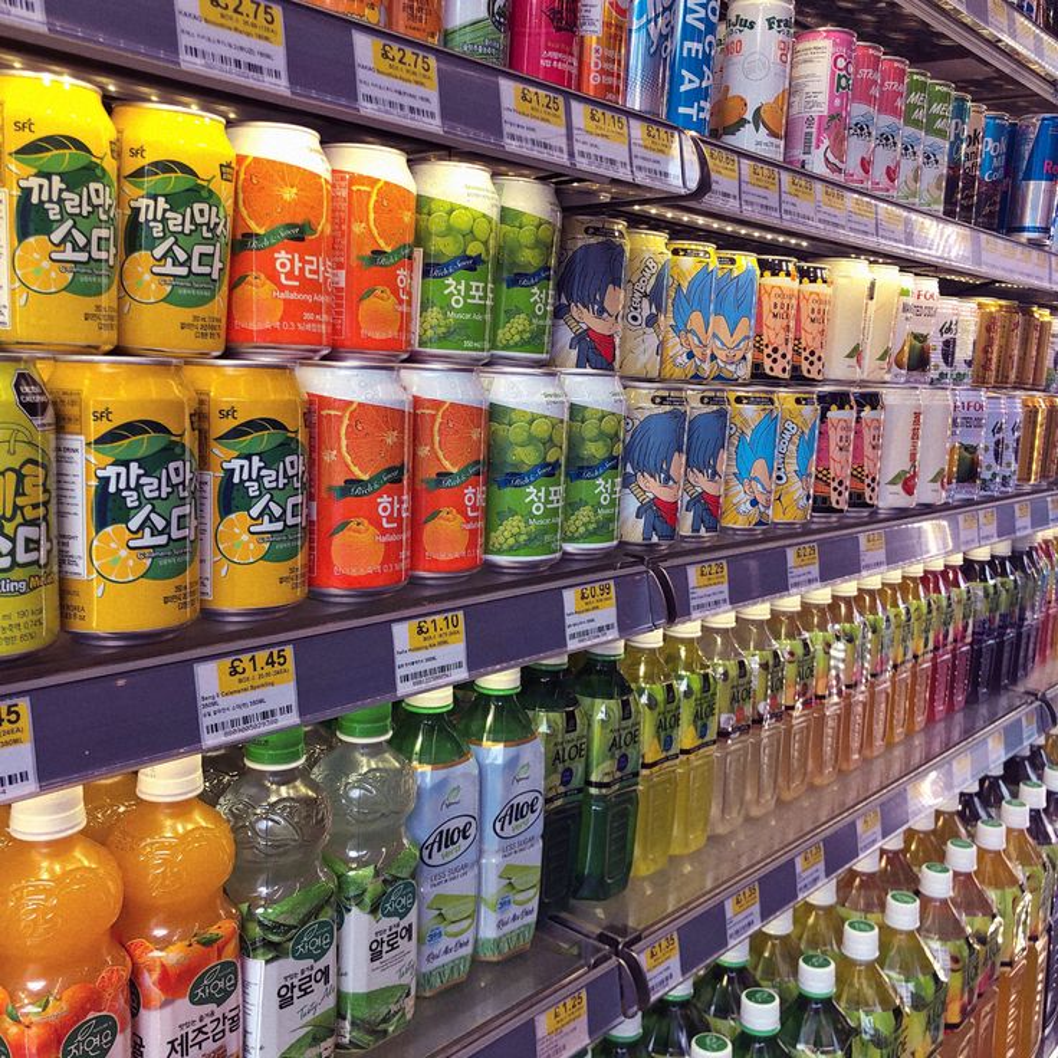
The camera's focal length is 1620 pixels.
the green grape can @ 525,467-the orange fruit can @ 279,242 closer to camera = orange fruit can
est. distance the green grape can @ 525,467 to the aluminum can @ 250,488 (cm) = 20.7
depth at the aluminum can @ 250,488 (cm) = 82.1
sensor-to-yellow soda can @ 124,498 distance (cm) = 76.6
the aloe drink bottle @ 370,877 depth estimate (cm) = 92.7
